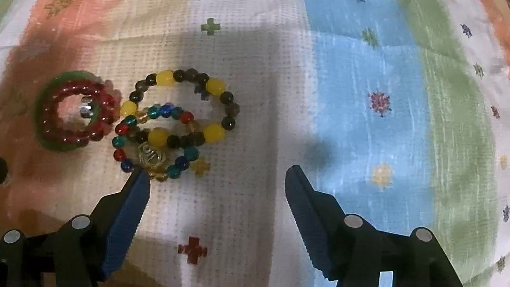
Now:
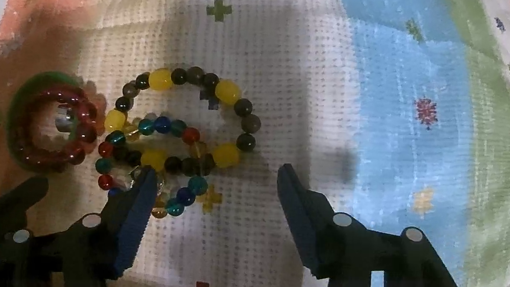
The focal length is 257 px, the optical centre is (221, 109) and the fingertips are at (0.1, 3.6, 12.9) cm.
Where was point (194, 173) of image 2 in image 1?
[188, 146]
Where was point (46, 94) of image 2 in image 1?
[72, 89]
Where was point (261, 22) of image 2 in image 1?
[242, 36]
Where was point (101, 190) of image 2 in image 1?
[116, 161]
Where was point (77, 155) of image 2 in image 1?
[98, 133]
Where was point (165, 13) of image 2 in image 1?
[169, 29]
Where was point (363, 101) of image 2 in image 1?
[320, 92]
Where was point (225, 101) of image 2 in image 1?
[213, 94]
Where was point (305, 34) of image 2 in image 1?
[275, 43]
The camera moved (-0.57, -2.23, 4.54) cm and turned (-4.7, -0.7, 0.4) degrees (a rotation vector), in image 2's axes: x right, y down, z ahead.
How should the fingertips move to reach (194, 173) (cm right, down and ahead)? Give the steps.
Same point in image 1: (188, 146)
Lens distortion: small
Without the rotation = (188, 146) rotated by (4.7, 0.7, -0.4) degrees = (192, 125)
Disparity in y = 125 - 173 = -48 px
Pixels from centre = 125 - 109 = 16 px
Depth = (focal length × move down - pixels from centre × move ahead) / disparity = (257 × (-2.23) - 16 × 4.54) / (-48) = (-573.11 - 72.64) / (-48) = -645.75 / (-48) = 13.5 cm
Right of the camera = (x - centre x) × depth / focal length = (194 - 221) × 13.5 / 257 = -1.4 cm
Down from the camera = (y - centre y) × depth / focal length = (173 - 109) × 13.5 / 257 = 3.4 cm
Offset = (right, down, depth) - fingertips = (-1.4, 3.4, 13.5) - (0.1, 3.6, 12.9) = (-1.5, -0.2, 0.6) cm
Is that point where the fingertips would close? maybe
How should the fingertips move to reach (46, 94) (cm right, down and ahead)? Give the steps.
Same point in image 1: (72, 89)
Lens distortion: too large to triangulate
Depth ≈ 14.9 cm
Right of the camera ≈ -12.2 cm
Down from the camera ≈ -1.0 cm
Offset = (right, down, depth) - fingertips = (-12.2, -1.0, 14.9) - (0.1, 3.6, 12.9) = (-12.3, -4.6, 2.0) cm
Is that point where the fingertips would close? no
